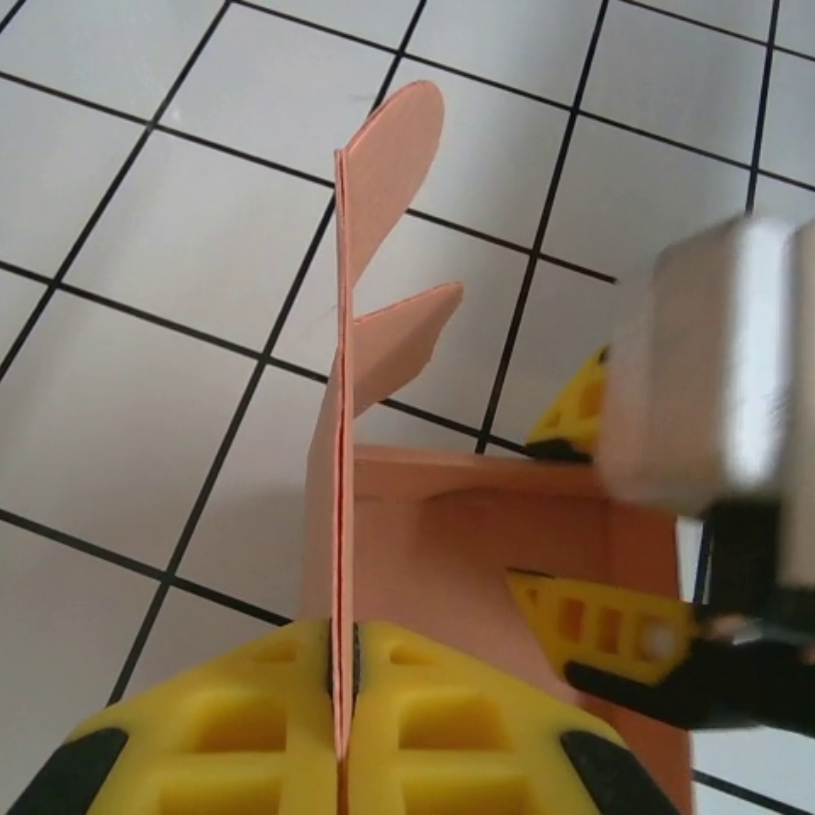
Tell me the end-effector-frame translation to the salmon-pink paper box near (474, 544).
right 0.049 m, then down 0.082 m, then forward 0.132 m

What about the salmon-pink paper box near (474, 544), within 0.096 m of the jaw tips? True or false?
false

